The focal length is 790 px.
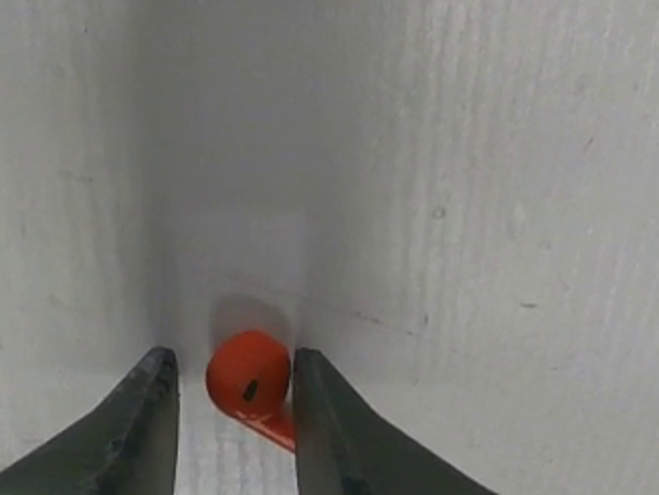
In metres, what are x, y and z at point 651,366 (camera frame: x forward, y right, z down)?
(0.157, 0.061, 0.023)

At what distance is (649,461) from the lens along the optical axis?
167 millimetres

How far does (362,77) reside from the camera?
0.13m

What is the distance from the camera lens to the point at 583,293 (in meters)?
0.15

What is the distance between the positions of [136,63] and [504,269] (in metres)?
0.07

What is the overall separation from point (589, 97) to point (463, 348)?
0.165ft

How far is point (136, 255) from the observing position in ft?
0.46

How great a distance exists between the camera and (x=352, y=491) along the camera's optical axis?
8.3 centimetres

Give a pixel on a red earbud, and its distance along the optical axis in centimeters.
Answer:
[249,374], 14.6 centimeters

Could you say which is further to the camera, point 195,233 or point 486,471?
point 486,471

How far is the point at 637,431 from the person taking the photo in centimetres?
16.4

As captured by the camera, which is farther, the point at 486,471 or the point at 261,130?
the point at 486,471

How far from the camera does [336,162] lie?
0.14 meters

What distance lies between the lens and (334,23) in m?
0.13

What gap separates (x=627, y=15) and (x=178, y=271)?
0.09 m

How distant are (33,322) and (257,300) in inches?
1.70

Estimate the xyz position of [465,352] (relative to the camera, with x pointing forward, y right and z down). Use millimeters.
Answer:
(153, 26, 20)
